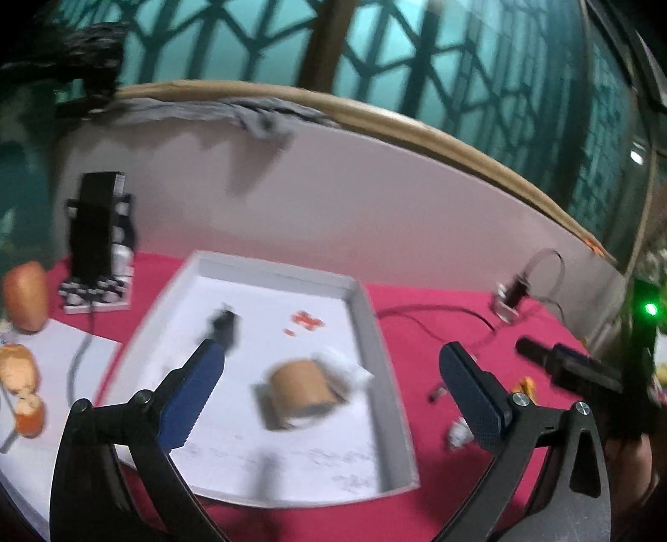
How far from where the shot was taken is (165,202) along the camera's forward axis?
33.1cm

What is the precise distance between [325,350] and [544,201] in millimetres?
727

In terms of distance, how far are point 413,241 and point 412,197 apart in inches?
3.28

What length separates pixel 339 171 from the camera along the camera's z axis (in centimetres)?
37.2

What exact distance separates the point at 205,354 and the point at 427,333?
36.5 centimetres

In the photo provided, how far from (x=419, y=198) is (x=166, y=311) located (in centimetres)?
41.6

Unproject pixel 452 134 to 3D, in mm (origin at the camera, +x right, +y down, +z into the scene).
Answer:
(331, -378, 597)

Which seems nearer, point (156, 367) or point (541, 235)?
point (156, 367)

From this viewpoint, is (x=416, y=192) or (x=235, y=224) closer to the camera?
(x=235, y=224)

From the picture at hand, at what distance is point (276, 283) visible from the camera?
38.1 centimetres

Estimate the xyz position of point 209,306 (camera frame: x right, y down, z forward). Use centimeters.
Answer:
(-16.2, 4.6, 31.2)

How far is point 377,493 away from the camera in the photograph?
16.2 cm

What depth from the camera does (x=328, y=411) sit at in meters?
0.210

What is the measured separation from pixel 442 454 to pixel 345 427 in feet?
0.370

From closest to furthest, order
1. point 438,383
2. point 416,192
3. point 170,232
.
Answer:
point 438,383 → point 170,232 → point 416,192

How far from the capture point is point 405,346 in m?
0.354

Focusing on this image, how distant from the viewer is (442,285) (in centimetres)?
53.2

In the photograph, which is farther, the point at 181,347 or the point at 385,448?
the point at 181,347

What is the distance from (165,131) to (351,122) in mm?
286

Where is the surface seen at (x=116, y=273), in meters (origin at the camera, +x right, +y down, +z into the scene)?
(-0.311, 0.003, 0.277)

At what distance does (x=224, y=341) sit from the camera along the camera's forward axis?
0.796 feet

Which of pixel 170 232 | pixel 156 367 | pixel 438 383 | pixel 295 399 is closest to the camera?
pixel 295 399

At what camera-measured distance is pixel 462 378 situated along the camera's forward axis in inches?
3.40
